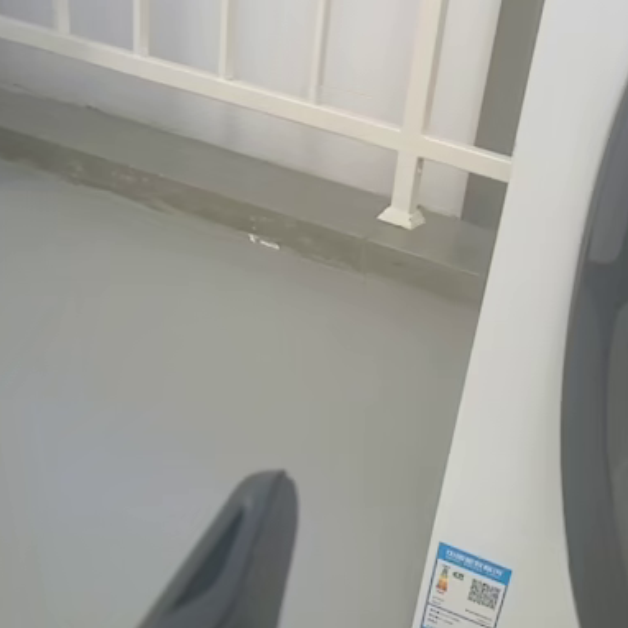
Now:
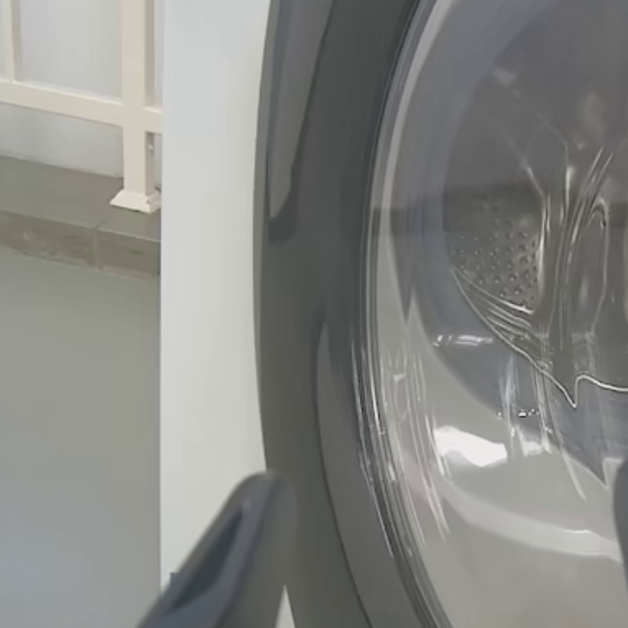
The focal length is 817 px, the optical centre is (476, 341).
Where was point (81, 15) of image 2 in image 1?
[377, 52]
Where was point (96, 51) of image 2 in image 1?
[385, 84]
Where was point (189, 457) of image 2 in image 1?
[480, 457]
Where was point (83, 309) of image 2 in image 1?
[346, 311]
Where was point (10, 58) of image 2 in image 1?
[313, 85]
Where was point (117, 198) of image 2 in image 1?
[384, 213]
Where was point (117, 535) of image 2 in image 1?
[373, 514]
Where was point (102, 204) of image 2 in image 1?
[371, 218]
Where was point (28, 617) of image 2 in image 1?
[300, 572]
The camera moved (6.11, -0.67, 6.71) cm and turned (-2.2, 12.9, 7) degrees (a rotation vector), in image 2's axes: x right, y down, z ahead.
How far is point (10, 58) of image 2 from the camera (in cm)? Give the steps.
Match in image 1: (313, 85)
Lens distortion: too large to triangulate
Depth by eye ≈ 117.6 cm
